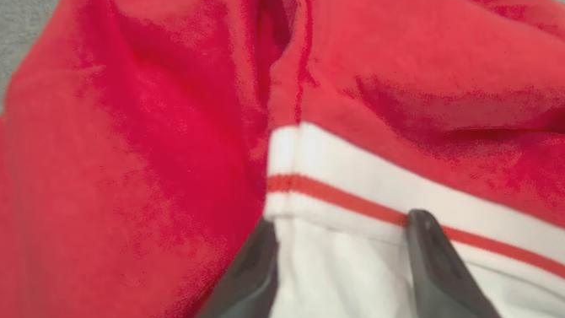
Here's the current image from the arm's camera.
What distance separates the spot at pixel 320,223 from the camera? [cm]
10.1
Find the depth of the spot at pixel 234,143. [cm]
12.3
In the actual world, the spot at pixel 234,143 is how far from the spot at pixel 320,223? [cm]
3.8
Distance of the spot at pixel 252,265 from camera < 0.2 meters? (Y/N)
Y
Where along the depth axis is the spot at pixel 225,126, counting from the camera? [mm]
125
